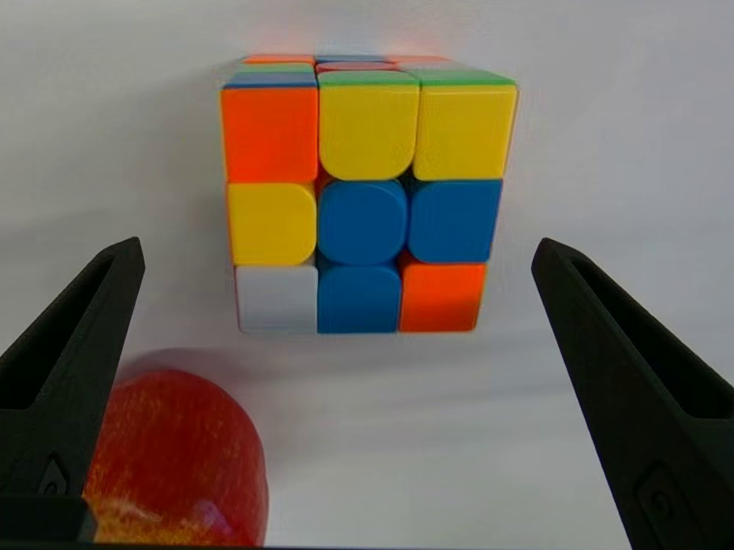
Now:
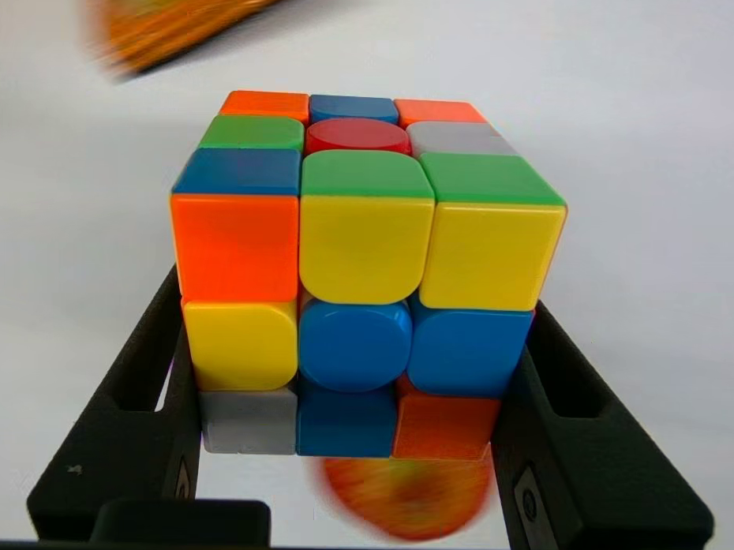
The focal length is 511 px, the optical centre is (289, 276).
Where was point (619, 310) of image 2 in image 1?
hidden
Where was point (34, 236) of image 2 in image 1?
out of view
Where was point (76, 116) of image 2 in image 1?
out of view
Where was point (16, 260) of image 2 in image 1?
out of view
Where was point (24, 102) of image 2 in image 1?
out of view
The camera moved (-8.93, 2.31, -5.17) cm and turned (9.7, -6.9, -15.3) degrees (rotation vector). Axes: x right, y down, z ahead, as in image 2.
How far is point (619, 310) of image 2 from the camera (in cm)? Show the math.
Same point in image 1: hidden, so can't triangulate
Depth ≈ 26.0 cm
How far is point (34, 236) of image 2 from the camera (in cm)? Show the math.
Same point in image 1: out of view, so can't triangulate
Depth ≈ 30.2 cm
